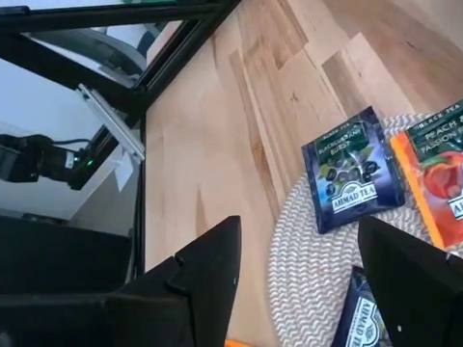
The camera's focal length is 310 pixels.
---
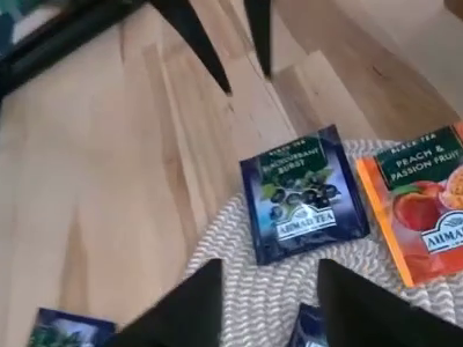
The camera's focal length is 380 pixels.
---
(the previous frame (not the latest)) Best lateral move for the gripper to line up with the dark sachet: right.
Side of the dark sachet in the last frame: right.
